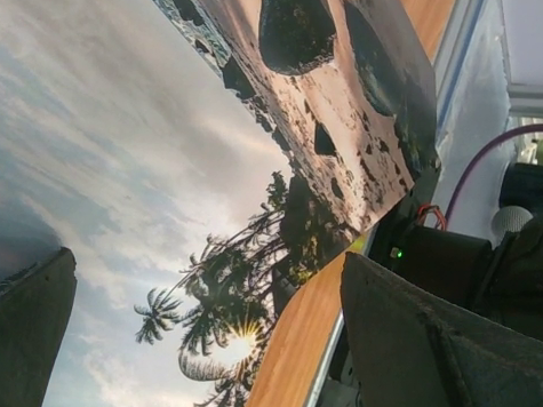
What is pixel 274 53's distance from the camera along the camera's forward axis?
19.6cm

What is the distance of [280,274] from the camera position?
250 mm

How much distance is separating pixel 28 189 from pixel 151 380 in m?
0.096

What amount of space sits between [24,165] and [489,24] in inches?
19.99

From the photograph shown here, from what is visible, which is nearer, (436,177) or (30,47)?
(30,47)

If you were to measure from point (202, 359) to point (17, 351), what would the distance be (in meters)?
0.119

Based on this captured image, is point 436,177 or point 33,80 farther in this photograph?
point 436,177

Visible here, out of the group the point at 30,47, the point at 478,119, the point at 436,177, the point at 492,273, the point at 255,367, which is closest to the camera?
the point at 30,47

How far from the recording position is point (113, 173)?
152 millimetres

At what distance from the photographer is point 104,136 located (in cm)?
14.7

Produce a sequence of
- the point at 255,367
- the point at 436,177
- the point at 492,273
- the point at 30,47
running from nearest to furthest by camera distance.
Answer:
the point at 30,47, the point at 255,367, the point at 492,273, the point at 436,177

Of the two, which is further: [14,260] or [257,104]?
[257,104]

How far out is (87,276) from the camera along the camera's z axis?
0.152m

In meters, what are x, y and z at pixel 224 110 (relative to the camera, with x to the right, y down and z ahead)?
(-0.018, -0.036, 0.189)

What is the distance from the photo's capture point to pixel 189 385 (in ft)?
0.686

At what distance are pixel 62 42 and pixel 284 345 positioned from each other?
0.685 feet

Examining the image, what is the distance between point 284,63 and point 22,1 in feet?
0.354

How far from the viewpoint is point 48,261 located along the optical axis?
0.126 metres

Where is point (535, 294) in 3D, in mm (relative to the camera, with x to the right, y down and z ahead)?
(155, 54, 314)

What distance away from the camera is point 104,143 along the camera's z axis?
14.7 cm

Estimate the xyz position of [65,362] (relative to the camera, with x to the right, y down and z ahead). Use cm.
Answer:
(-6.6, 5.1, 15.1)

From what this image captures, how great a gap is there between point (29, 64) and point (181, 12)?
0.189ft

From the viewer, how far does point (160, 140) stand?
16.7 cm
